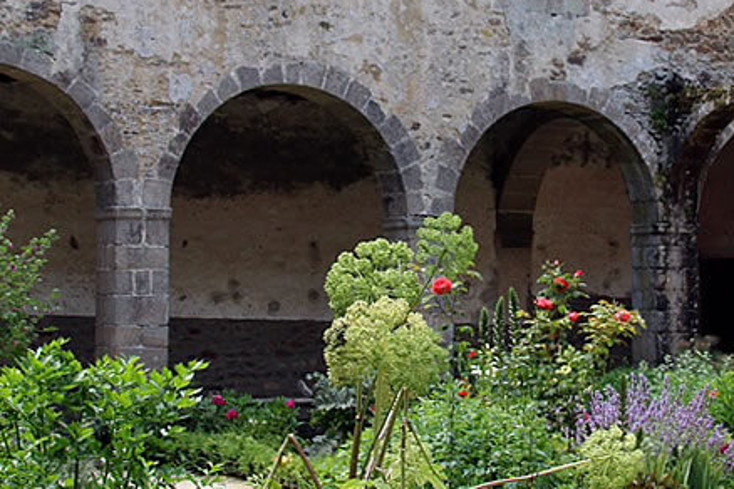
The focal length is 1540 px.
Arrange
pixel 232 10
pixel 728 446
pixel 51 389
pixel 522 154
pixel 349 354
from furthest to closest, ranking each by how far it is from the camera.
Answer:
pixel 522 154
pixel 232 10
pixel 728 446
pixel 51 389
pixel 349 354

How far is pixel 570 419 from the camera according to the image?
9784mm

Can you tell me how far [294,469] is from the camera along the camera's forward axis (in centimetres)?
559

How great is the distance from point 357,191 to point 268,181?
1040 millimetres

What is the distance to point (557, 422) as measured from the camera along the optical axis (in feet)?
31.2

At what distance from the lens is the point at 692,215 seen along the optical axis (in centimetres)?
1563

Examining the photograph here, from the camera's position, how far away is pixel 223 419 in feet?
44.1

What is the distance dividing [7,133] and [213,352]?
3.13m

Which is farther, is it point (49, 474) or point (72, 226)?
point (72, 226)

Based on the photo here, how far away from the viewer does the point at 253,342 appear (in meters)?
16.9

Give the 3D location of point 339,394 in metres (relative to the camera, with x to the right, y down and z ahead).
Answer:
(-0.23, 1.24, 12.74)

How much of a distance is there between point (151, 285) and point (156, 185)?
0.89m

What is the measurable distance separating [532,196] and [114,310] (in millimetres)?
6040

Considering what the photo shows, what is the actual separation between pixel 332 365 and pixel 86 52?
374 inches

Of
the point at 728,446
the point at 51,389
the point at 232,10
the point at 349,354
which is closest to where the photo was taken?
the point at 349,354

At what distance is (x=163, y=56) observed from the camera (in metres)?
13.8

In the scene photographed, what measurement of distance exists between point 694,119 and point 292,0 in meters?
4.23

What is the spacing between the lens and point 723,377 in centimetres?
1100

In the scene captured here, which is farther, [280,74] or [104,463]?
[280,74]

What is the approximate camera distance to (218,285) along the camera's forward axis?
1686 cm

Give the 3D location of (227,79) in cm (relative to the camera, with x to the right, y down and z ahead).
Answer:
(-124, -148, 1397)

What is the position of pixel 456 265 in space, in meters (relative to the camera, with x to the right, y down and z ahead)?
(0.33, 0.08, 5.63)
